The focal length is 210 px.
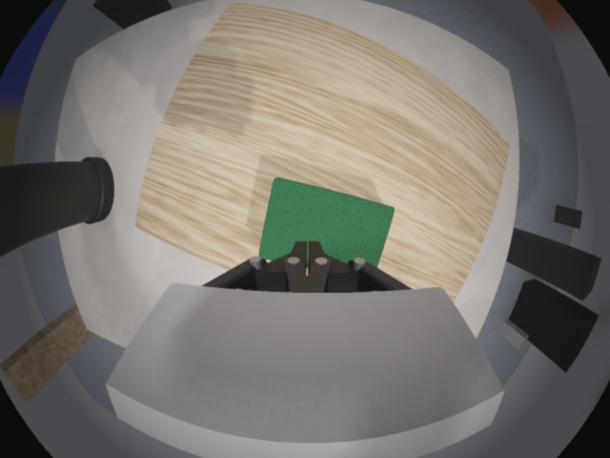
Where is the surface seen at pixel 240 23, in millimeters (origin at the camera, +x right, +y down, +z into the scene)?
(-74, -237, 154)

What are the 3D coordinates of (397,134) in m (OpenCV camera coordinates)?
(0.097, -0.099, 0.192)

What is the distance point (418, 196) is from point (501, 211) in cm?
17.2

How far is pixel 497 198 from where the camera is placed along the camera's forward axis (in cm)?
21.3

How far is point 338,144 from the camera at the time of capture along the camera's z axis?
0.193 metres

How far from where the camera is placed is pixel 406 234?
216 mm

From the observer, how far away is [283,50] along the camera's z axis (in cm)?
16.7

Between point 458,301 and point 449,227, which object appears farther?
point 458,301

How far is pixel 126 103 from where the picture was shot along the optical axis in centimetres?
16.6

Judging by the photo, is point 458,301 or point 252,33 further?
point 458,301

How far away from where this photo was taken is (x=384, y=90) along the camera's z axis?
181mm

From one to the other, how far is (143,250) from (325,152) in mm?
242

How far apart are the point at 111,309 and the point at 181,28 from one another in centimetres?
42.7

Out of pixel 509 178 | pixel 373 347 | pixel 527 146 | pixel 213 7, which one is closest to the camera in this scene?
pixel 373 347

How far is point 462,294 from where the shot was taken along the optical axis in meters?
0.244

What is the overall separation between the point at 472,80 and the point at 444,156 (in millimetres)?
144

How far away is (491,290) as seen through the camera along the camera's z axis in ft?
0.819
